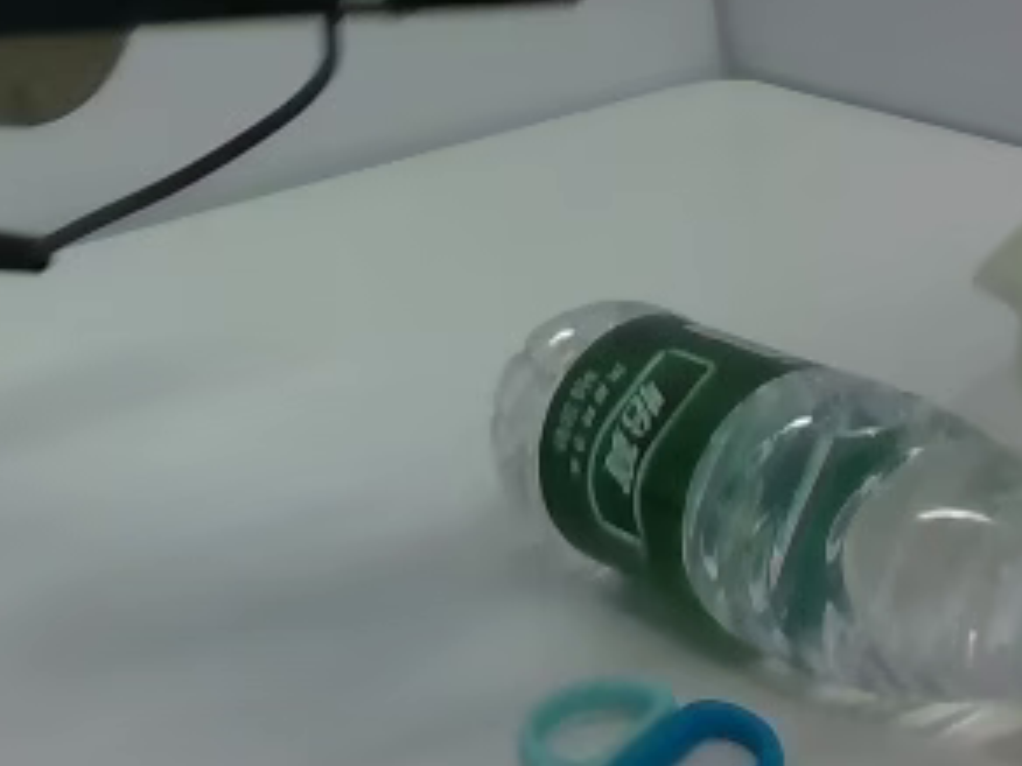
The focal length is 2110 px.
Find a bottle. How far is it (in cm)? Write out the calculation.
Location: (845, 522)
Opposite edges: (799, 666), (915, 401)
Apparent span = sqrt((915 - 799)**2 + (666 - 401)**2) = 289 px
True span ~ 5.7 cm
Depth = focal length * true span / apparent span = 2110 * 5.7 / 289 = 41.6 cm
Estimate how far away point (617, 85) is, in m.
0.931
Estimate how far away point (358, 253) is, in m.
0.779
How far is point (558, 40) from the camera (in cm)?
91.7
